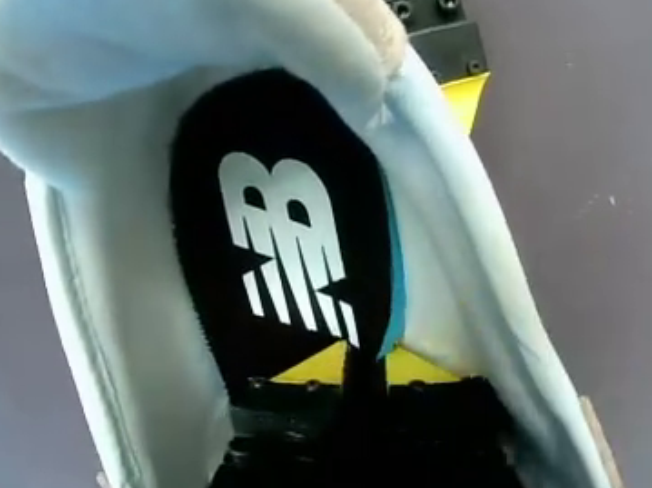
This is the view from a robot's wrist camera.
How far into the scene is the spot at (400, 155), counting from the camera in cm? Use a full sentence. The depth of the spot at (400, 155) is 6.2 centimeters.
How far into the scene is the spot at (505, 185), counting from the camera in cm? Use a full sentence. The depth of the spot at (505, 185) is 12.8 centimeters.
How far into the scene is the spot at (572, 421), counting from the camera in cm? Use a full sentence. The depth of the spot at (572, 421) is 6.2 centimeters.
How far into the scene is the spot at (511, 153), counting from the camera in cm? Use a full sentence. The depth of the spot at (511, 153) is 12.6 centimeters.
